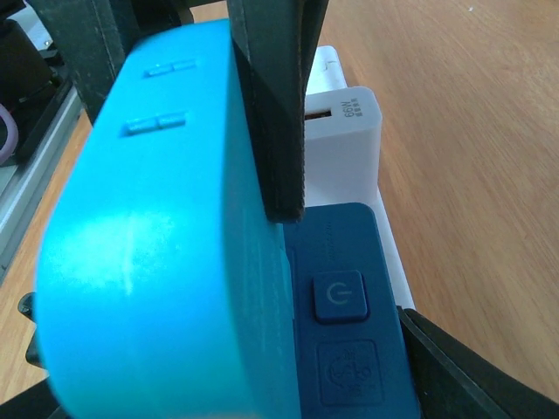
1. To stretch a string straight from the camera to one object, which needs the longer string, the power button at x=340, y=298 or the plug? Return JSON.
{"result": "the power button"}
2. Which direction, right or left, is a sideways-moving arm going if it passes over the plug before the white USB adapter? Return JSON.
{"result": "right"}
3. If we keep only the pixel columns to the left of the plug's center, is the white USB adapter's center kept? Return JSON.
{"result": "no"}
4. Is the sign of range_to(the white USB adapter) minus range_to(the power button at x=340, y=298) negative or positive? Return JSON.
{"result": "positive"}
5. Viewing this photo on a small screen that starts at the top and scrolls down, which of the plug or the white USB adapter comes into view last? Return JSON.
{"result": "the plug"}
